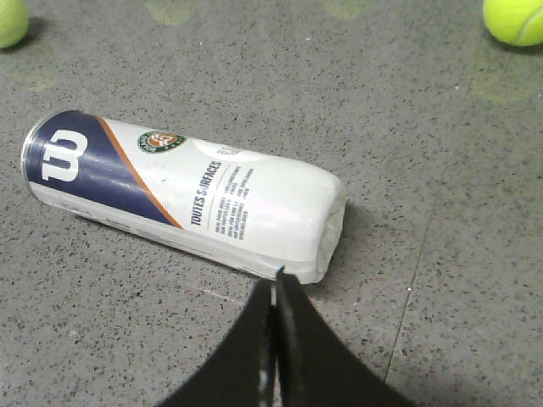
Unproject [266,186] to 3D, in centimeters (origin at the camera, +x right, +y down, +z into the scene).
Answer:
(-0.1, -0.4, 22.7)

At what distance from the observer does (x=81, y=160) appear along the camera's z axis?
26.4 cm

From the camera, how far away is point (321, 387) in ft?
0.213

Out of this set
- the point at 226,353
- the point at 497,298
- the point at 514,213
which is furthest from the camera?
the point at 514,213

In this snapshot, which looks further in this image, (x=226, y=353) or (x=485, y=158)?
(x=485, y=158)

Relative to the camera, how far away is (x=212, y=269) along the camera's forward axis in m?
0.285

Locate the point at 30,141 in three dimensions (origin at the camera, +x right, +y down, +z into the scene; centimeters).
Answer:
(-15.8, -3.5, 27.8)

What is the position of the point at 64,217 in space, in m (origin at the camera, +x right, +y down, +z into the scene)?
(-0.161, 0.019, 0.332)

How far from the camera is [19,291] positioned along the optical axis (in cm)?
29.9

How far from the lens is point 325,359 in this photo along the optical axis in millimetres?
74

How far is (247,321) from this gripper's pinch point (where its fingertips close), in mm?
30

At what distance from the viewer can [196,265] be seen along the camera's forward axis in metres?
0.288

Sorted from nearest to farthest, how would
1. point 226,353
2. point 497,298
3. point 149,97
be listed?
1. point 226,353
2. point 497,298
3. point 149,97

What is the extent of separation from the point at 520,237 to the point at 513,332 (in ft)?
0.204

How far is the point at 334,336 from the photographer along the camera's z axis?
82mm

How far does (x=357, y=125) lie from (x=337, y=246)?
0.368 ft

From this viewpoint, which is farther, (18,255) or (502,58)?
(502,58)

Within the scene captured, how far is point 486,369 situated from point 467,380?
0.012m

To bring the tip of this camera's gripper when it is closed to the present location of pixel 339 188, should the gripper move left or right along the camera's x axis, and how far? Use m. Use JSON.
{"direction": "right", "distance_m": 0.037}

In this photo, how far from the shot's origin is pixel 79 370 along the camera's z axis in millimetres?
259

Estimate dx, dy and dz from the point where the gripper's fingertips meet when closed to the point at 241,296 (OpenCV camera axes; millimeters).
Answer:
(-21, 35, 154)

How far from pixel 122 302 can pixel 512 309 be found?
0.240 m

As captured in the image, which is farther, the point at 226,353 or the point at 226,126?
the point at 226,126

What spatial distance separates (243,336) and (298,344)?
11 millimetres

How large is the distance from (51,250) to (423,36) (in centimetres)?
36.6

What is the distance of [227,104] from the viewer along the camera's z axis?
0.379 m

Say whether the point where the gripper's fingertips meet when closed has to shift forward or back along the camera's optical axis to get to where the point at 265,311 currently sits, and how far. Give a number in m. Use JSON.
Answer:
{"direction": "back", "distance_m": 0.024}
